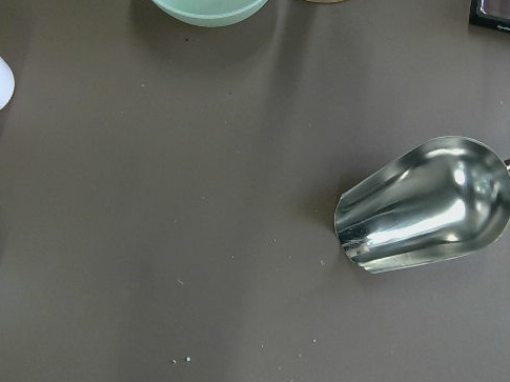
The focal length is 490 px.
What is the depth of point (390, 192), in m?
0.409
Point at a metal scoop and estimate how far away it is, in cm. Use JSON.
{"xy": [439, 203], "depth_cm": 40.9}
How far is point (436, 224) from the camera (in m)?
0.407
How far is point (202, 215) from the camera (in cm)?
41.7
